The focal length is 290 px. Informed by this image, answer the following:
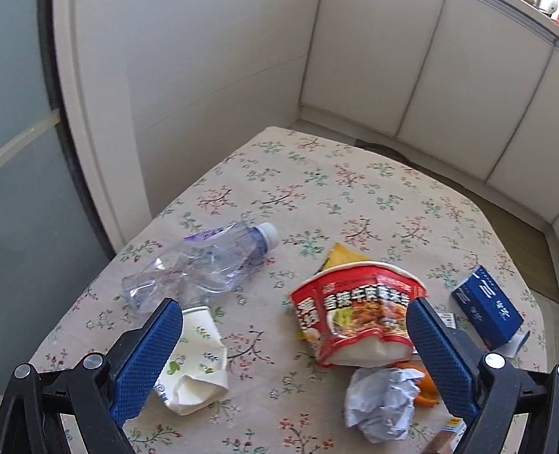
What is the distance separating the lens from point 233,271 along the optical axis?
300 mm

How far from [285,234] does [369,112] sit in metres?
0.802

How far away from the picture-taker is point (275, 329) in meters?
0.282

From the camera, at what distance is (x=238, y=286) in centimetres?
31.0

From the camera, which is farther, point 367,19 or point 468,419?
point 367,19

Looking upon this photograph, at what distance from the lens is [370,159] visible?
19.40 inches

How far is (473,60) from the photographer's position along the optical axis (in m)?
0.649

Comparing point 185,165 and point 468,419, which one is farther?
point 185,165

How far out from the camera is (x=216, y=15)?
0.437 metres

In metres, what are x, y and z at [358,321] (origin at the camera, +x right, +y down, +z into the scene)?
(0.067, 0.082, 0.233)

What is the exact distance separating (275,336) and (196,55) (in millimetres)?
493

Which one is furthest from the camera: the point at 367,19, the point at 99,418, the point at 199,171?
the point at 367,19

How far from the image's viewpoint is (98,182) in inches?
10.31

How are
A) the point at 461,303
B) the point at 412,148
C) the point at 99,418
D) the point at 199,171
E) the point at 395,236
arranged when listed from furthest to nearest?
the point at 412,148 > the point at 199,171 > the point at 395,236 > the point at 461,303 > the point at 99,418

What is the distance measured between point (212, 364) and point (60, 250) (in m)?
0.214

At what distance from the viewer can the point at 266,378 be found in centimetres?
24.7

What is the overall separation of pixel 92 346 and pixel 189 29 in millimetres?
498

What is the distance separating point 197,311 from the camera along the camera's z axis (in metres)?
0.247

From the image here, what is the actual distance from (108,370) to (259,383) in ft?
0.679

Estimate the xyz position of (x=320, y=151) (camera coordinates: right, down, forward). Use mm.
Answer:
(72, -134, 496)

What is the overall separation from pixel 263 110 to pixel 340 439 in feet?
2.751

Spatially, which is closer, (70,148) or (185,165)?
(70,148)

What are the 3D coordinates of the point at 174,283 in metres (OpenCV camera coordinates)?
(-0.104, 0.056, 0.270)
